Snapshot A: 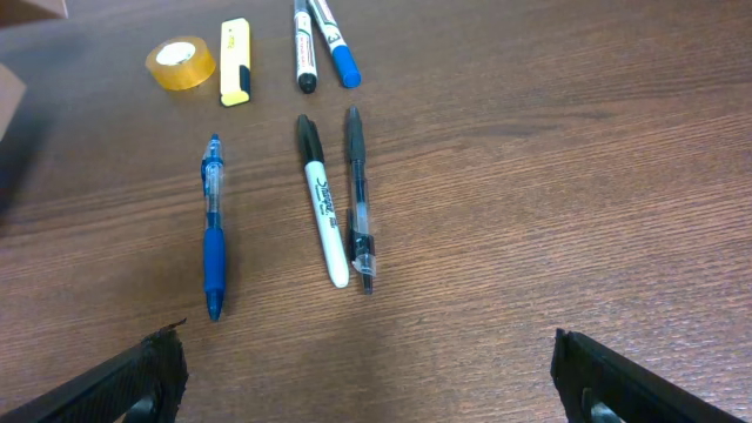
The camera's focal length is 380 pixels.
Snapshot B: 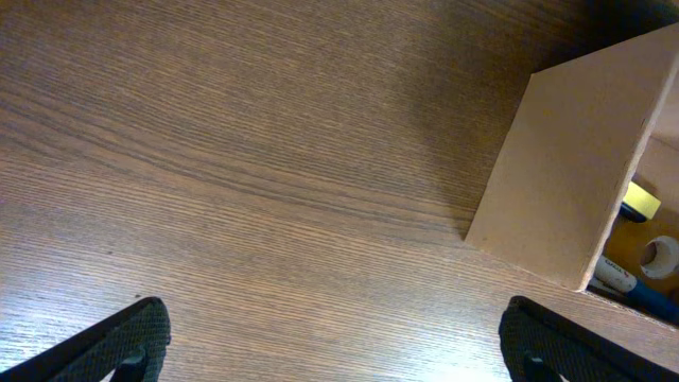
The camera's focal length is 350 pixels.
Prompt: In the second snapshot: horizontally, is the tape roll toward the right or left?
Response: right

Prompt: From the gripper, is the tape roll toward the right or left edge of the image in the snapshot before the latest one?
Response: left

